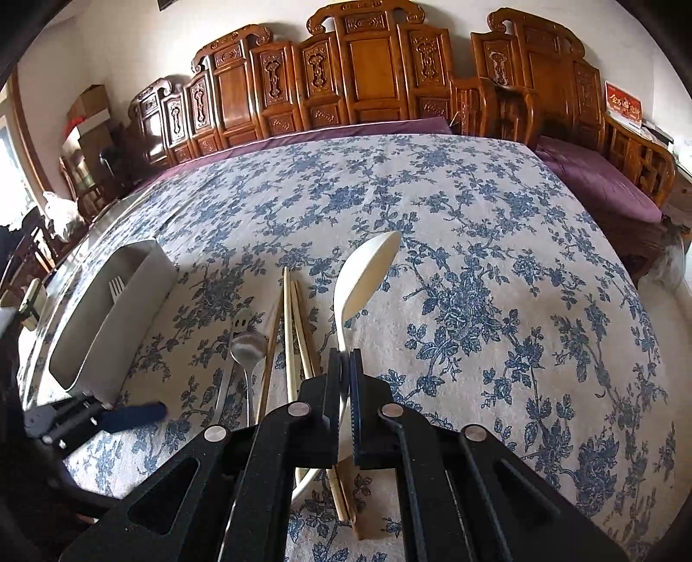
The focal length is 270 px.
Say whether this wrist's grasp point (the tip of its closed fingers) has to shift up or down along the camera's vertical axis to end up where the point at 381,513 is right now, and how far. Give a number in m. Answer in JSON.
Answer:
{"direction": "down", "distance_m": 0.089}

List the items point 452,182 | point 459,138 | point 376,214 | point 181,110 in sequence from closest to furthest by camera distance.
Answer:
point 376,214 → point 452,182 → point 459,138 → point 181,110

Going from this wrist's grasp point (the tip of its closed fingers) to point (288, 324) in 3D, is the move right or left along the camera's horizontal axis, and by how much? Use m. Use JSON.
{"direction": "left", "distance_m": 0.045}

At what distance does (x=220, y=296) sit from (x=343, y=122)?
1096mm

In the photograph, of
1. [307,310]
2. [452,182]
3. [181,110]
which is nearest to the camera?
[307,310]

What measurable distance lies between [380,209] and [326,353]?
0.188m

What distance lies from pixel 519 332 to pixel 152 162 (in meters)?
2.078

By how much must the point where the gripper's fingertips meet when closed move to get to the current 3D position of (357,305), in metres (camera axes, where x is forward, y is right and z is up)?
(0.010, 0.005, 0.029)

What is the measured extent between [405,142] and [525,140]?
1.184 ft

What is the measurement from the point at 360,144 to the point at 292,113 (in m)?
0.827

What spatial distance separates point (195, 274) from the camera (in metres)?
0.282

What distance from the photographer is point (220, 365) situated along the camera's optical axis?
7.69 inches

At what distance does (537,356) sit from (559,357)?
21 mm

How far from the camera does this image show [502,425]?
13.1cm

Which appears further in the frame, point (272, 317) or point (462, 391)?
point (272, 317)

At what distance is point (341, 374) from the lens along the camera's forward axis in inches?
4.09

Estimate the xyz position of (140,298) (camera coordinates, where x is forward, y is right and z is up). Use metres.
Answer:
(0.224, -0.218, -0.007)

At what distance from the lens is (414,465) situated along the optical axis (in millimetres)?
55

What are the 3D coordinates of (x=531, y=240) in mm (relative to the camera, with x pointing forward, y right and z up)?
(229, 199, 55)

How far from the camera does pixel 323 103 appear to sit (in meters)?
0.982

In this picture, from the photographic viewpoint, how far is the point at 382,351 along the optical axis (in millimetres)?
183

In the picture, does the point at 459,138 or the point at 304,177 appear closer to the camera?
the point at 304,177

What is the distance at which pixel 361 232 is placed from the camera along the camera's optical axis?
10.87 inches

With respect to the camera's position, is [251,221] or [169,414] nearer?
[169,414]

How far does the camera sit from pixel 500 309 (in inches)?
7.33

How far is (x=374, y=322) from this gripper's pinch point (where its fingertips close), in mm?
76

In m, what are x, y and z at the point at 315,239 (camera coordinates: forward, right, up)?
(0.281, -0.031, 0.056)
